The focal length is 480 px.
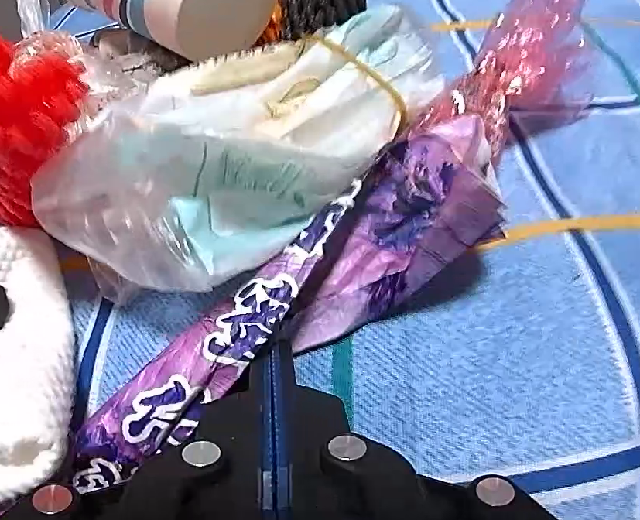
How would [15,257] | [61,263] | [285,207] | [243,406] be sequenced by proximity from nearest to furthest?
[243,406] → [285,207] → [15,257] → [61,263]

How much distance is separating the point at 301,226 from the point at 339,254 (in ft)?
0.043

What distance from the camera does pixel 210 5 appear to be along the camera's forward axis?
0.151m

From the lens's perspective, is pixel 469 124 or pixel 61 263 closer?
pixel 469 124

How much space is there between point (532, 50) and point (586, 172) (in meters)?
0.050

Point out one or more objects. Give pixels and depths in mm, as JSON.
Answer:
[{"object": "purple wrapper", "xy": [268, 304], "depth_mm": 118}]

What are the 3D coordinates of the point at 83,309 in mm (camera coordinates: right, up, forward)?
(-81, -18, 150)

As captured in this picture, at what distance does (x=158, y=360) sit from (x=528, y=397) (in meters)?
0.095

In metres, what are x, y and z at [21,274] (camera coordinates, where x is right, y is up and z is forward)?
(-0.103, -0.006, 0.142)

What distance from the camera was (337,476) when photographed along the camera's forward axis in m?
0.077

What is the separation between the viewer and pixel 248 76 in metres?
0.134

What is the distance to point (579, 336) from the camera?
0.115m

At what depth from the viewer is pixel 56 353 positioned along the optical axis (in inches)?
4.97

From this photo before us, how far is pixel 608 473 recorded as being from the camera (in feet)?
0.300

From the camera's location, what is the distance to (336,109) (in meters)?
0.133

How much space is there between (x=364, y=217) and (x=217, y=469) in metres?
0.077

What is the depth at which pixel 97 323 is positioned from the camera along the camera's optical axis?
146mm
